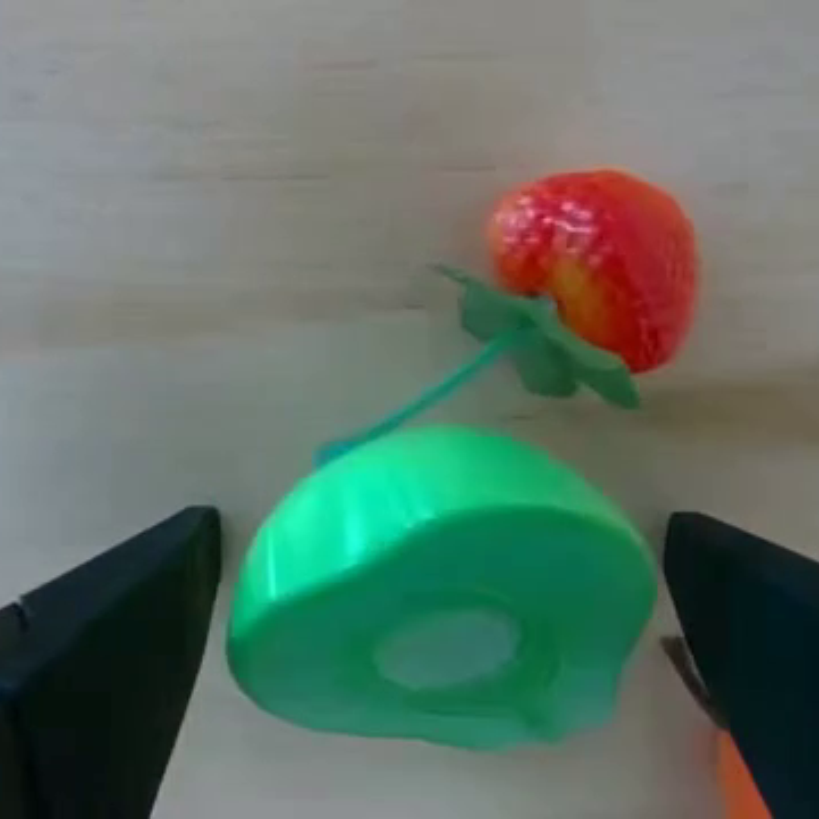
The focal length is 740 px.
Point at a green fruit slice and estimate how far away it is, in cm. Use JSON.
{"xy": [440, 585], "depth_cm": 8.7}
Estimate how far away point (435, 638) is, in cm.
9.2
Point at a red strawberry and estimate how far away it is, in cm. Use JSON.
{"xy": [599, 260], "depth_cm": 8.9}
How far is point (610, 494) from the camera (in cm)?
11.4
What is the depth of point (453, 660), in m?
0.10
